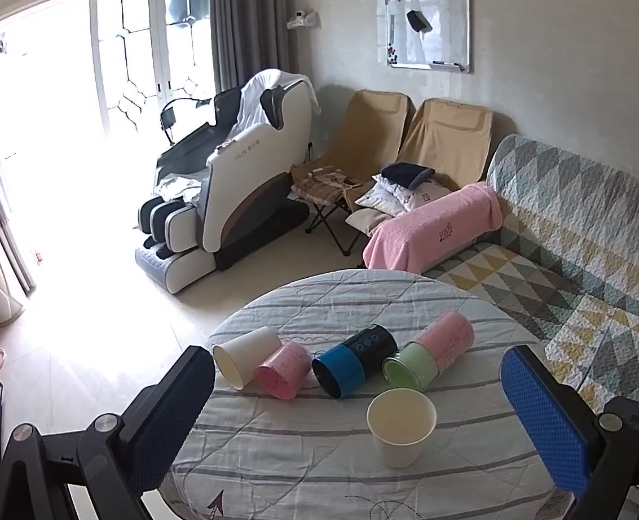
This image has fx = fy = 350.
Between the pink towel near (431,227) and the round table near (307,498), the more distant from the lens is the pink towel.
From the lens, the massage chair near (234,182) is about 1.8 m away.
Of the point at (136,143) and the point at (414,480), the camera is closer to the point at (414,480).
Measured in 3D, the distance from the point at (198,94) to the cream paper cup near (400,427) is 2.9 m.
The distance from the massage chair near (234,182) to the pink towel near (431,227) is 1.1 m.
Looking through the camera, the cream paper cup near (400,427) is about 0.3 m away.
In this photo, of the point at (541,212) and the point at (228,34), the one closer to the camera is the point at (541,212).
